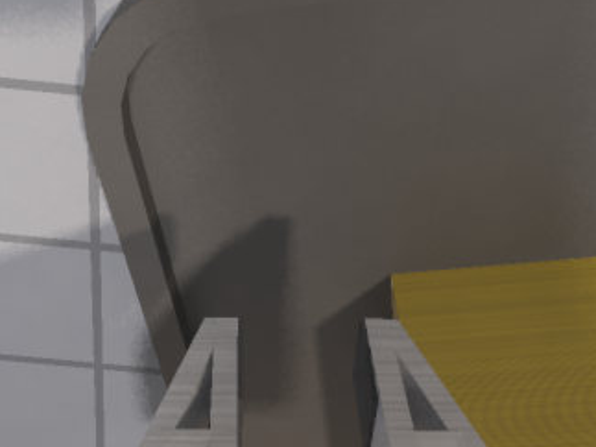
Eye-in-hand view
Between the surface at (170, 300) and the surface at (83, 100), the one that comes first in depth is the surface at (83, 100).
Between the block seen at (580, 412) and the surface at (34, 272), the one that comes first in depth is the block seen at (580, 412).
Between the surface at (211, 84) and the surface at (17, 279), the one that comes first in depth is the surface at (211, 84).
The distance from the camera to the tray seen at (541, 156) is 16.4 centimeters.
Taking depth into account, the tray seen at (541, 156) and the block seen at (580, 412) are 5.0 centimeters apart.
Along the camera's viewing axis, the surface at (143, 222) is 16.2 centimeters out.
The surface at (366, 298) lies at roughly 18.5 centimeters from the camera.
